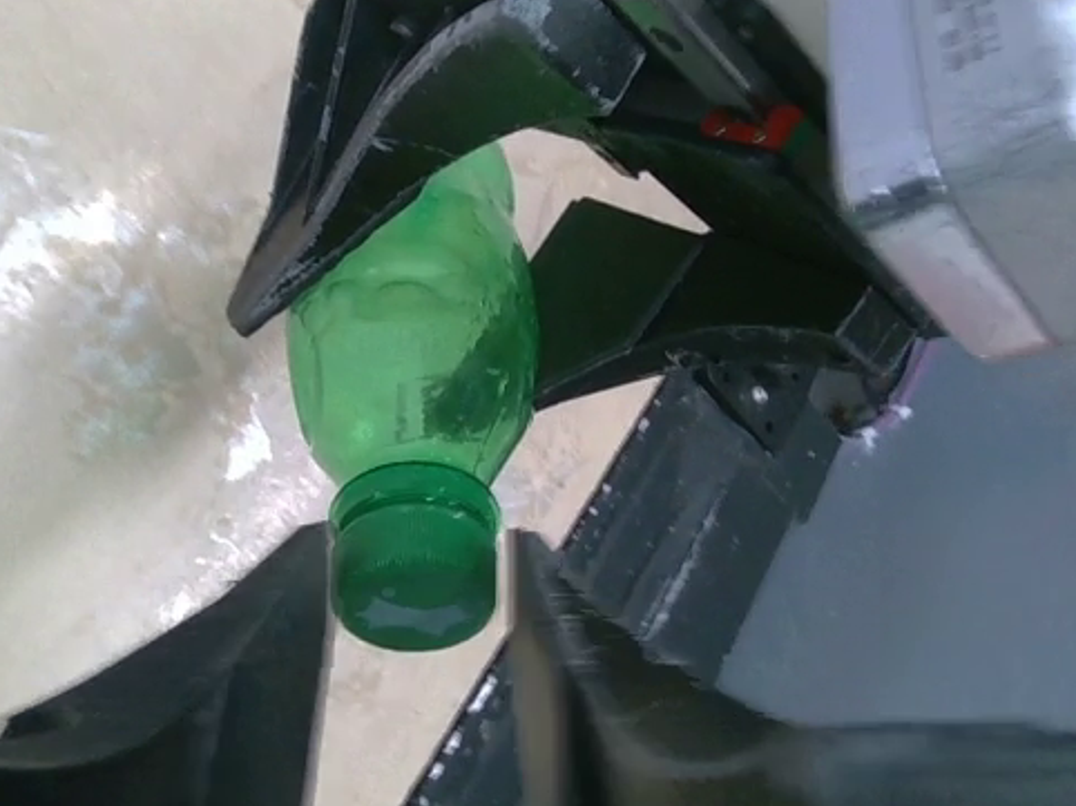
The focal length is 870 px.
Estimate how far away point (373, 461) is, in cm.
16.9
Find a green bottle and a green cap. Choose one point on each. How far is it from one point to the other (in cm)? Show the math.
Green bottle: pixel (414, 344), depth: about 17.8 cm
Green cap: pixel (414, 541), depth: about 15.1 cm
Offset across the image: about 3.6 cm
Depth offset = 17.8 - 15.1 = 2.7 cm
Total distance = sqrt(offset across the image^2 + depth offset^2) = sqrt(3.6^2 + 2.7^2) = 4.5 cm
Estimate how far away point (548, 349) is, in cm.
22.0
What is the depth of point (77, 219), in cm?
31.6
